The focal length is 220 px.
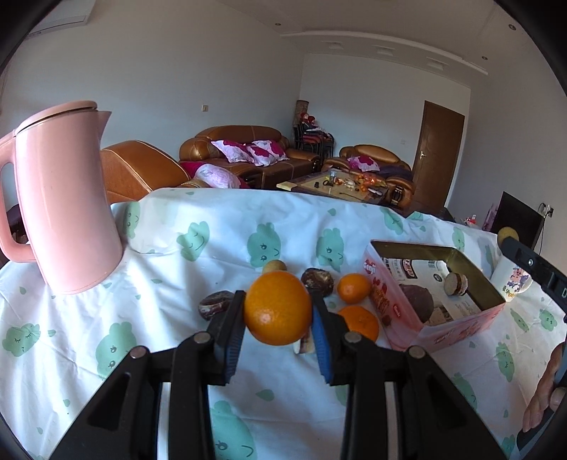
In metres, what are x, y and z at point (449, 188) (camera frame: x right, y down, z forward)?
(3.490, -1.083, 3.254)

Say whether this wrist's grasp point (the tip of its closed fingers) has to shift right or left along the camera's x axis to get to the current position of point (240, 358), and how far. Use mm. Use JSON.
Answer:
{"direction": "left", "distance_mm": 30}

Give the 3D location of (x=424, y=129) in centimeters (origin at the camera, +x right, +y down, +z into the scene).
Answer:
(286.1, -219.1, 308.3)

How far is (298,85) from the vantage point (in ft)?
12.329

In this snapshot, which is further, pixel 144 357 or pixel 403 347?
pixel 403 347

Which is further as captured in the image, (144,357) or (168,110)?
(168,110)

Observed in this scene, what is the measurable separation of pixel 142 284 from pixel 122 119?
2258 mm

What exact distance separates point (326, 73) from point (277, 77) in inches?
47.31

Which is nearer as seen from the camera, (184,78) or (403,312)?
(403,312)

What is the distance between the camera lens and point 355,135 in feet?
12.456

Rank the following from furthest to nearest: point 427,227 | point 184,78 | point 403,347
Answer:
point 184,78 → point 427,227 → point 403,347

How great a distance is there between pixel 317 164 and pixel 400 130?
6.312ft

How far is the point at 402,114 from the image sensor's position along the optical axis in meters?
3.166

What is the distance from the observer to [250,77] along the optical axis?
2.650m

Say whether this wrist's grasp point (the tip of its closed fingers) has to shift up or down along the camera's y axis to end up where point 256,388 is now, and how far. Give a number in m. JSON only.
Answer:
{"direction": "down", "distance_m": 0.076}

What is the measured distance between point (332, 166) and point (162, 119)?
104.61 inches

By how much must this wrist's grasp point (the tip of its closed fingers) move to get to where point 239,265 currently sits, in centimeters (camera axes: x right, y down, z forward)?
(-4.6, -0.5, 13.5)

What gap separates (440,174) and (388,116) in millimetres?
1562

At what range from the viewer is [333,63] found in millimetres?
3286

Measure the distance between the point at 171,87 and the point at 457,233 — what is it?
2.719 m

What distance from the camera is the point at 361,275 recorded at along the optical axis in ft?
0.750

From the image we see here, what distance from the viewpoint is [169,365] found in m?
0.065

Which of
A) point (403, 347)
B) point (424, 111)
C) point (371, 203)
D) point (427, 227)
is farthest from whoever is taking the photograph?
point (424, 111)

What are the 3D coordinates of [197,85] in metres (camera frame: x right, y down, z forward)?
(-0.979, -1.933, 2.037)

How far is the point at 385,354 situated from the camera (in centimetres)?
7.0

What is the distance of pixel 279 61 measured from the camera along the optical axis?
9.739 feet

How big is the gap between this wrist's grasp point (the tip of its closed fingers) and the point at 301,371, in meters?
0.078
